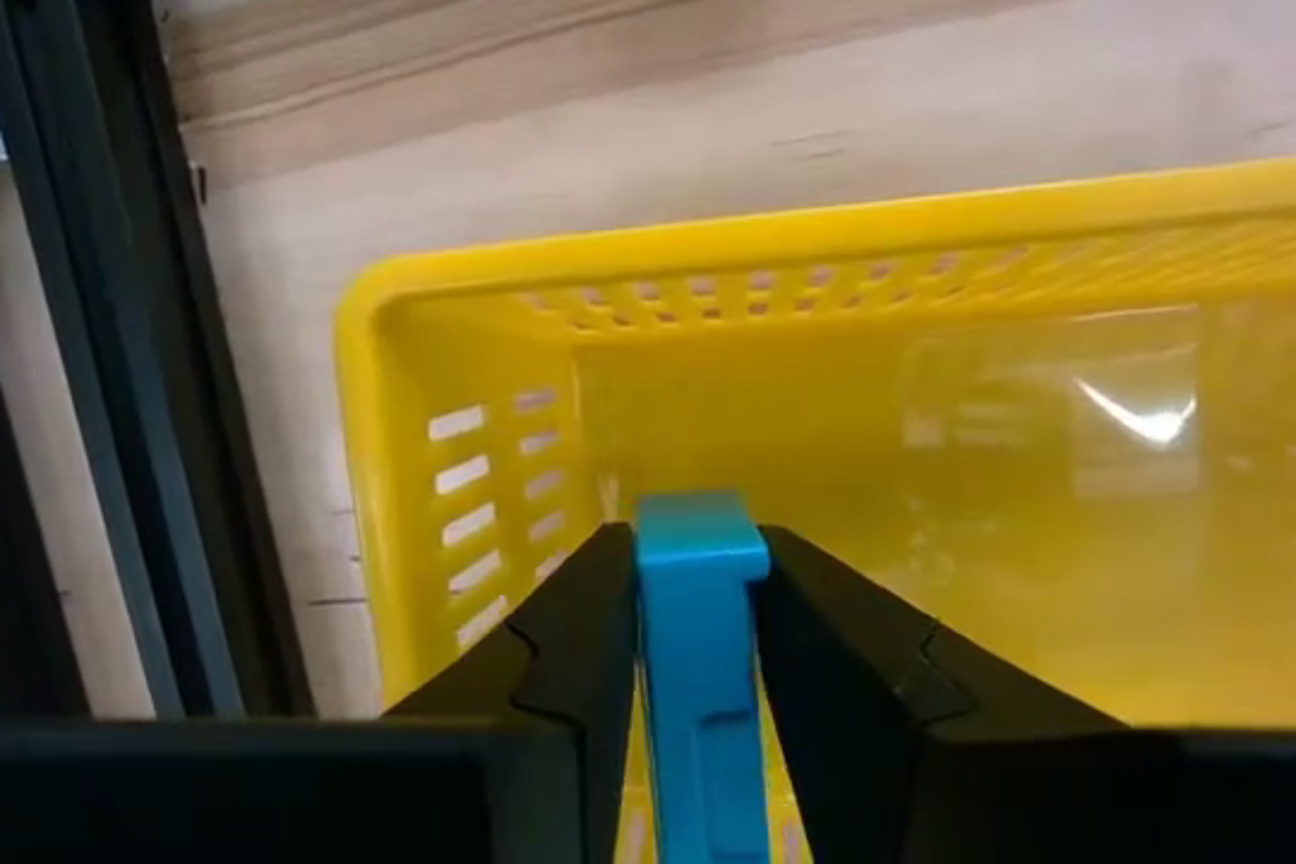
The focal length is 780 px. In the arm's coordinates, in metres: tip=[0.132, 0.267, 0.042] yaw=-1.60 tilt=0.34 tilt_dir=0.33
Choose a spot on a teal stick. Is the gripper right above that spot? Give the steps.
Teal stick: at (702, 649)
Going straight down, the gripper lands at: (692, 574)
Error right in the image: about 0.002 m
Error up in the image: about -0.006 m
Image right, in the arm's axes = (cos(yaw), sin(yaw)) = (cos(-1.60), sin(-1.60)) = (-0.029, -1.000)
Image up, in the arm's axes = (-sin(yaw), cos(yaw)) = (1.000, -0.029)
Move = error right * image right + error up * image up = 0.002 * (-0.029, -1.000) + (-0.006) * (1.000, -0.029) = (-0.006, -0.002) m
Goal = tip + move = (0.132, 0.267) + (-0.006, -0.002) = (0.126, 0.265) m
Distance to move = sqrt((-0.006)^2 + (-0.002)^2) = 0.006 m
Lined up (within 0.02 m)? 0.006 < 0.02, so yes
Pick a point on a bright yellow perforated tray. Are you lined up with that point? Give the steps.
Bright yellow perforated tray: at (855, 433)
Going straight down, the gripper lands at: (692, 574)
Error right in the image: about 0.027 m
Error up in the image: about 0.019 m
Image right, in the arm's axes = (cos(yaw), sin(yaw)) = (cos(-1.60), sin(-1.60)) = (-0.029, -1.000)
Image up, in the arm's axes = (-sin(yaw), cos(yaw)) = (1.000, -0.029)
Move = error right * image right + error up * image up = 0.027 * (-0.029, -1.000) + 0.019 * (1.000, -0.029) = (0.018, -0.028) m
Goal = tip + move = (0.132, 0.267) + (0.018, -0.028) = (0.150, 0.239) m
Distance to move = sqrt(0.018^2 + (-0.028)^2) = 0.033 m
Lined up (within 0.02 m)? 0.033 >= 0.02, so no
